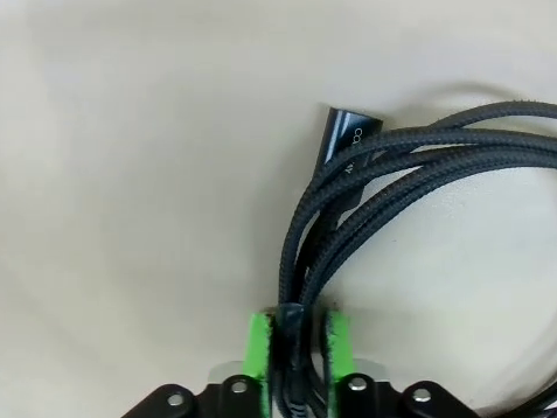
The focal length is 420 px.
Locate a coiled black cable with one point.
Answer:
[481,238]

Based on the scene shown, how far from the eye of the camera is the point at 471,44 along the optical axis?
127 millimetres

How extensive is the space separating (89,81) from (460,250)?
0.151 meters

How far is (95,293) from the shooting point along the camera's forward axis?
164 mm

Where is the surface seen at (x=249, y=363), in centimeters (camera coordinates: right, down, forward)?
(-0.9, 4.4, 11.4)

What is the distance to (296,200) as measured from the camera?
0.147m

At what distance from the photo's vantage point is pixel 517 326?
0.156 m

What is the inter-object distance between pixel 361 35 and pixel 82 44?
0.099m

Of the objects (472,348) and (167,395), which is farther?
(472,348)

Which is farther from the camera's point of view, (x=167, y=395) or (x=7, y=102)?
(x=7, y=102)

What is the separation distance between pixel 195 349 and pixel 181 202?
0.064 meters

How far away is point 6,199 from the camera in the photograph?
0.155 meters

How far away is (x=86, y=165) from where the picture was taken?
0.487 ft

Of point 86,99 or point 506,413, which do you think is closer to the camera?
point 86,99

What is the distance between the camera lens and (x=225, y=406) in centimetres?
9.4

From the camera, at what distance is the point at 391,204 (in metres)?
0.125

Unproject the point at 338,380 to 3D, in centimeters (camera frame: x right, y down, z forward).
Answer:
(1.5, 4.5, 10.5)

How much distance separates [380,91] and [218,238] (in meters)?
0.077
